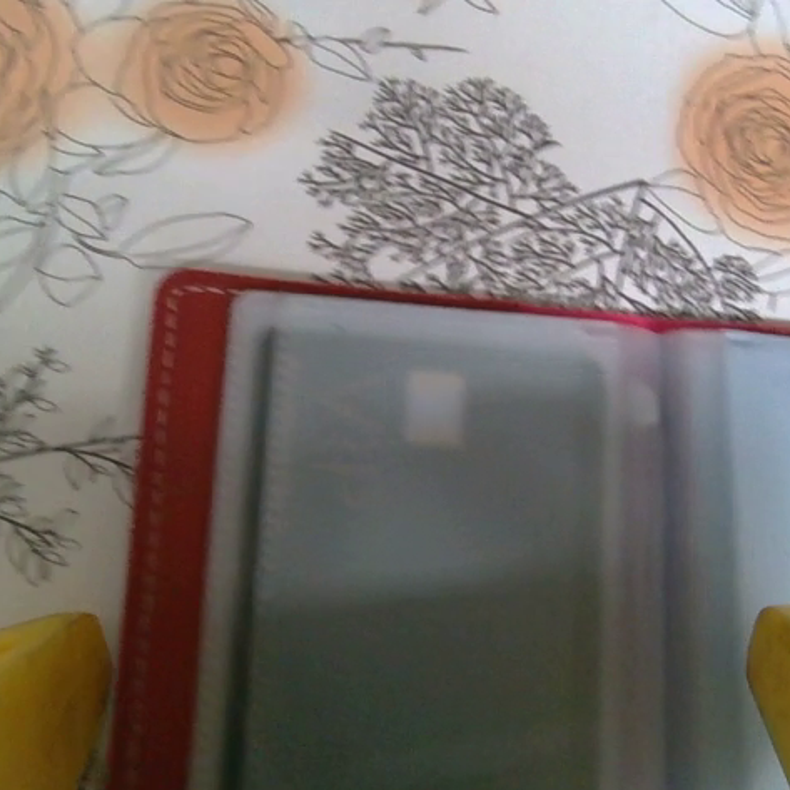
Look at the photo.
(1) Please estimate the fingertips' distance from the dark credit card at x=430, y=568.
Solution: around 1.2 centimeters
